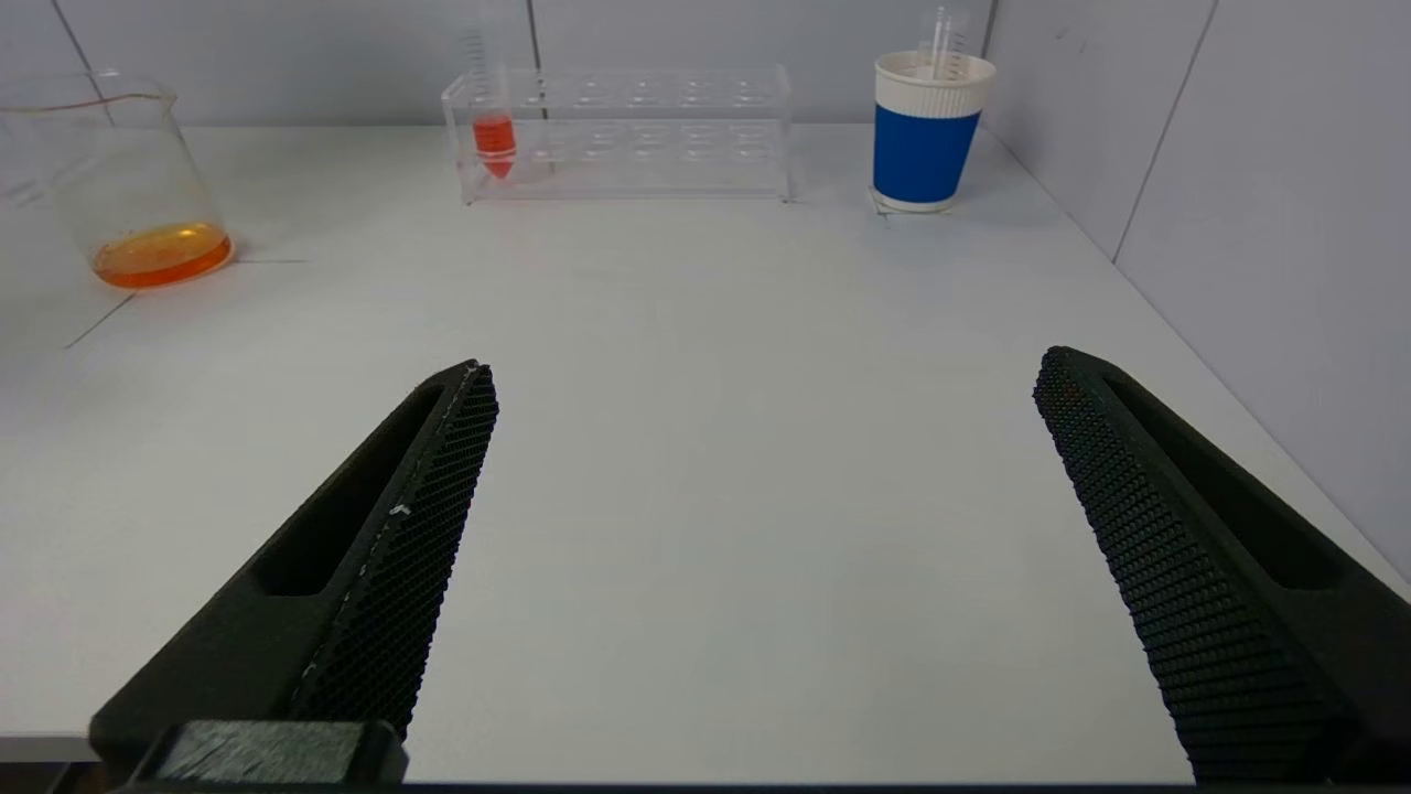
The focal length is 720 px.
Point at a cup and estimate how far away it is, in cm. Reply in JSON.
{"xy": [928, 108], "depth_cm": 44.9}
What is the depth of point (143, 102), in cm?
38.5
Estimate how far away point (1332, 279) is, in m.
0.289
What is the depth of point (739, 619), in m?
0.248
